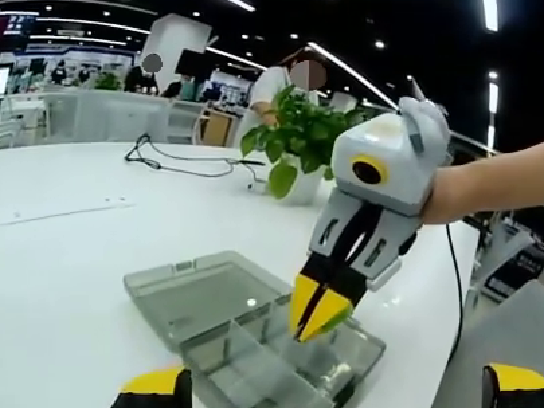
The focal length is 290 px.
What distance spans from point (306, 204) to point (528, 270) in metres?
2.621

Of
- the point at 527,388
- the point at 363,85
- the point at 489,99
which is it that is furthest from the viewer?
the point at 363,85

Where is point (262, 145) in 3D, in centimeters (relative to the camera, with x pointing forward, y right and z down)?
(72.6, -2.8, -15.1)

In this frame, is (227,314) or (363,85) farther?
(363,85)

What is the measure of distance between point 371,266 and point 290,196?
553mm

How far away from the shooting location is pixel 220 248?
441mm

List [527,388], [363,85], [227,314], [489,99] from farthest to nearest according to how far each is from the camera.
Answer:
[363,85]
[489,99]
[227,314]
[527,388]

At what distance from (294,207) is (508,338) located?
587mm

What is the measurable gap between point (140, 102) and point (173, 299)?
1.105 metres

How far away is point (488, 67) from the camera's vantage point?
116.76 inches

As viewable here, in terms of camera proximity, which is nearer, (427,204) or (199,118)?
(427,204)

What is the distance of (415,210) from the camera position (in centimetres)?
19.7

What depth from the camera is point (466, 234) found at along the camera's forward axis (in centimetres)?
116.0

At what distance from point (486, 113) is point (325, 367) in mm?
5710

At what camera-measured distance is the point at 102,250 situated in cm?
34.7

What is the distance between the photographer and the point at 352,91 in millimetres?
5438

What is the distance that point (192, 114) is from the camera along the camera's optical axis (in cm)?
301.6

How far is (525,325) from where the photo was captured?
0.711ft

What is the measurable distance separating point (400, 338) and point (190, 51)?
13.155 feet

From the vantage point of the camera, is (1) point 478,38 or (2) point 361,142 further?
(1) point 478,38

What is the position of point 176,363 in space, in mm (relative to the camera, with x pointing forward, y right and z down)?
(218, -94, 137)

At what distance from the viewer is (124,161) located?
759 mm

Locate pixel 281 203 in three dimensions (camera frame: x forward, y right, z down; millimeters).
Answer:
(745, 24, -2)
